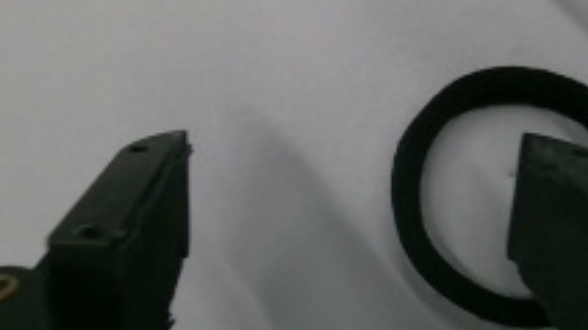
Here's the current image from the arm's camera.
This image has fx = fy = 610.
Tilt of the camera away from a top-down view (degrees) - 16°
